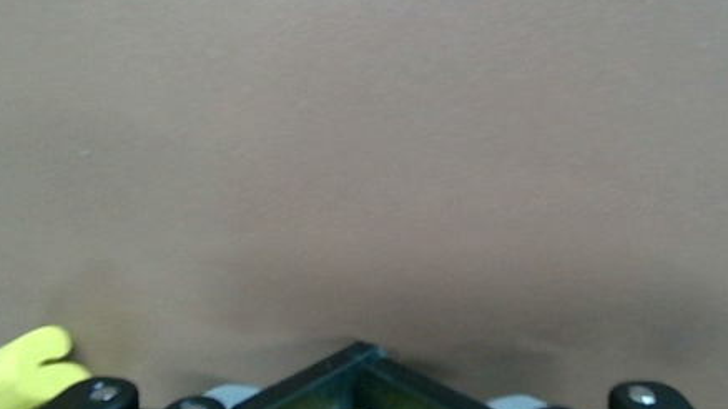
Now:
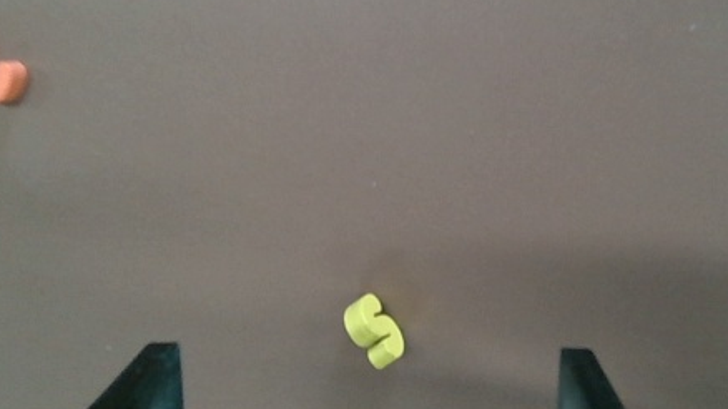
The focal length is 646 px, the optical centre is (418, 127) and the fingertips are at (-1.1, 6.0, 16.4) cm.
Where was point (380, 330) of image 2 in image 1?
[45, 389]
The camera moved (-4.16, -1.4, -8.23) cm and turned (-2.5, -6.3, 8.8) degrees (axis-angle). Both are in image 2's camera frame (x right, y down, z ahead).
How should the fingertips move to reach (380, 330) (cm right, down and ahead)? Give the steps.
In image 1: (45, 389)
Lens distortion: small
With the camera's turn undone = (45, 389) rotated by (2.5, 6.3, -8.8) degrees = (178, 389)
Shift in x = 178 - 380 = -202 px
Pixels from centre = 178 - 418 = -240 px
Depth = (focal length × move right - pixels from centre × move ahead) / shift = (646 × (-4.16) - (-240) × (-8.23)) / (-202) = (-2687.36 - 1975.2) / (-202) = -4662.56 / (-202) = 23.1 cm
Right of the camera = (x - centre x) × depth / focal length = (380 - 418) × 23.1 / 646 = -1.4 cm
Down from the camera = (y - centre y) × depth / focal length = (330 - 127) × 23.1 / 646 = 7.3 cm
From the fingertips = (right, down, depth) - fingertips = (-1.4, 7.3, 23.1) - (-1.1, 6.0, 16.4) = (-0.3, 1.3, 6.7) cm
Between the fingers? no
